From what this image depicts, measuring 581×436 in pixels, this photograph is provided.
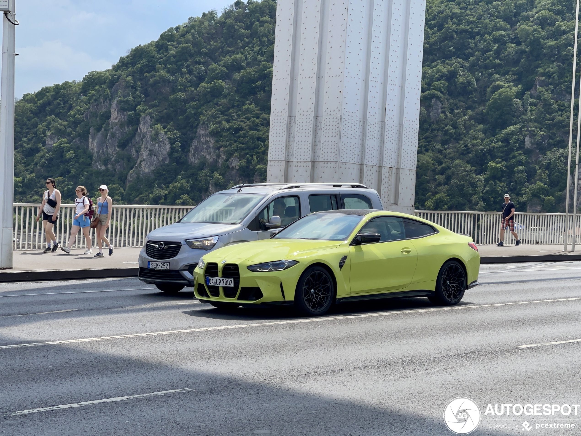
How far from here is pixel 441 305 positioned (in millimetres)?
10945

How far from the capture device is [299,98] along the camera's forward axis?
22781mm

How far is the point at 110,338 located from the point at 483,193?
7226 cm

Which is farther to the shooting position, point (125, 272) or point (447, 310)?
point (125, 272)

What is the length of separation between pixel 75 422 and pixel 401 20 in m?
20.8

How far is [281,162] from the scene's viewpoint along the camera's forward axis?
76.6 ft

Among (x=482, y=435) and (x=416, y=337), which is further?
(x=416, y=337)

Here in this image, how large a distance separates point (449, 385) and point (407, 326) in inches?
119

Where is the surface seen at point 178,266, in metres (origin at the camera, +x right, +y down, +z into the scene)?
(-1.70, 0.74, 11.27)

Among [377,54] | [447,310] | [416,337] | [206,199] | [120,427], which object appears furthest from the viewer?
[377,54]

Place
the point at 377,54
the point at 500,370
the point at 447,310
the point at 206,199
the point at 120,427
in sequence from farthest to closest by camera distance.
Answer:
the point at 377,54
the point at 206,199
the point at 447,310
the point at 500,370
the point at 120,427

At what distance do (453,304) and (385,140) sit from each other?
1333 cm

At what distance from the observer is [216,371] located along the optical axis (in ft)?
20.1

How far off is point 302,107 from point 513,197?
194ft

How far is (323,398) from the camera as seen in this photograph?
5297 millimetres

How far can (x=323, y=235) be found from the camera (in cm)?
1007

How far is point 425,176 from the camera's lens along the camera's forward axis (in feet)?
252

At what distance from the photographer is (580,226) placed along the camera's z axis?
3073 cm

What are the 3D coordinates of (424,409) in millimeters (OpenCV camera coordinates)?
(916, 1308, 5090)

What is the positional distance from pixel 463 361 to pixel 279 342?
1833 millimetres

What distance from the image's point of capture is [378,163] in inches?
944

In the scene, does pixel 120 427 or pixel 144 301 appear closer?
pixel 120 427

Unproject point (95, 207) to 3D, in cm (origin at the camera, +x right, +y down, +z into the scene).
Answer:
(-502, -28, 1912)
